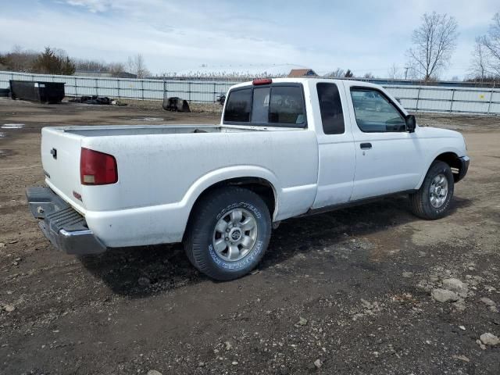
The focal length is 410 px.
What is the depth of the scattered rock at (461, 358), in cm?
274.0
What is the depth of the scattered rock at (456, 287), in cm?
375.0
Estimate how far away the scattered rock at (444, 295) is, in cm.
353.8
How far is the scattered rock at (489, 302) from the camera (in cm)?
347.7
